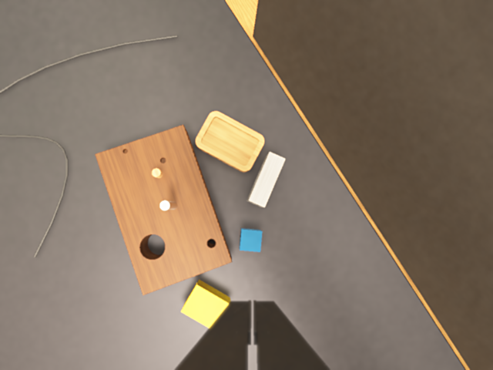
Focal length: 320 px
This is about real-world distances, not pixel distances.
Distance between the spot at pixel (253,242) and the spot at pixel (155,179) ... 146 mm
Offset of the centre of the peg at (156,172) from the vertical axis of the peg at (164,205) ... 43 mm
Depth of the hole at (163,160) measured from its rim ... 6 mm
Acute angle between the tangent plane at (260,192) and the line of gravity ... 90°
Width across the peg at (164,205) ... 10 mm
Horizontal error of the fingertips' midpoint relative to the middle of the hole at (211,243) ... 30 mm
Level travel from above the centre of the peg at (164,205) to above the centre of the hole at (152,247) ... 55 mm
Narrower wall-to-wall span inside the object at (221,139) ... 42 mm
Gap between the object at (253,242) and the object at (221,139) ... 76 mm
